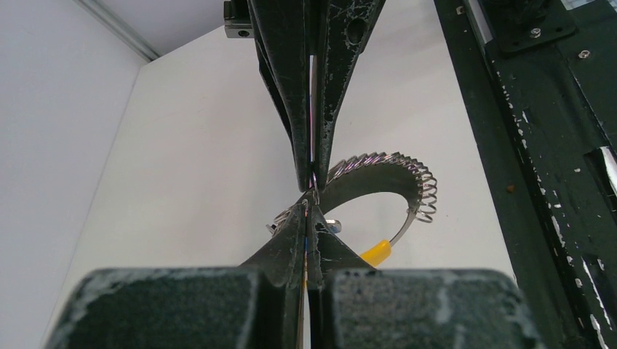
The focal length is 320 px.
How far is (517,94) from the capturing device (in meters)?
0.33

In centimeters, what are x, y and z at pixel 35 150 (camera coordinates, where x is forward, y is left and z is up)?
(56.5, 50.2, 4.9)

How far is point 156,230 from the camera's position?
510mm

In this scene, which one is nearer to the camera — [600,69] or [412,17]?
[600,69]

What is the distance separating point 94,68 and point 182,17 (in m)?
0.23

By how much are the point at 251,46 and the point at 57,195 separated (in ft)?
1.52

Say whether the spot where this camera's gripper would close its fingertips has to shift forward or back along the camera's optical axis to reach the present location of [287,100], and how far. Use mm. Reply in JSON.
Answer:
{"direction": "back", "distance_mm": 19}

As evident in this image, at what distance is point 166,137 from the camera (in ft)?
2.02

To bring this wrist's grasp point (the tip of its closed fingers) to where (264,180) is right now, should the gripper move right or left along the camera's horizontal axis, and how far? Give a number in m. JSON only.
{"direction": "left", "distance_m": 0.064}

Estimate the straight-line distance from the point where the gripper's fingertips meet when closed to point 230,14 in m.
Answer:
0.11

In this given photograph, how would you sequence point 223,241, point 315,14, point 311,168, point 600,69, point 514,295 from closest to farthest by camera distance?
point 514,295, point 315,14, point 311,168, point 600,69, point 223,241

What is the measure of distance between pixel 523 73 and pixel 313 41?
1.055 feet

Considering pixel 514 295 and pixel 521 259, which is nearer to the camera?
pixel 514 295

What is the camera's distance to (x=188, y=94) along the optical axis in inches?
25.47

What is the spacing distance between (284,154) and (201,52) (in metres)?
0.41

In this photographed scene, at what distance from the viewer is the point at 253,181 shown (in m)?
0.46

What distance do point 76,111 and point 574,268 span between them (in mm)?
831

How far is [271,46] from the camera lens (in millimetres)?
118

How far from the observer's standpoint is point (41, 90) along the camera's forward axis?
0.59 meters

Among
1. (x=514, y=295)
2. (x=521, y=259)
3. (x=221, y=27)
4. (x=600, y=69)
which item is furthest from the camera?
(x=221, y=27)

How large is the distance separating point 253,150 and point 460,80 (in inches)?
11.89

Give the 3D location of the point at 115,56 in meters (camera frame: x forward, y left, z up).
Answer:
(0.755, 0.476, 0.294)

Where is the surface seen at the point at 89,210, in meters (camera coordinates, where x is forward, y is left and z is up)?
(0.628, 0.447, -0.068)

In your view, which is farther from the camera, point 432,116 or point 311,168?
point 432,116

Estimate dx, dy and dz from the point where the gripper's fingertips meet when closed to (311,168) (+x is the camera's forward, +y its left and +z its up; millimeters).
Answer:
(4, -2, 21)

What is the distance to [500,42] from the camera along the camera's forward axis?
36.0 cm

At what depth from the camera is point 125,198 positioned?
23.24 inches
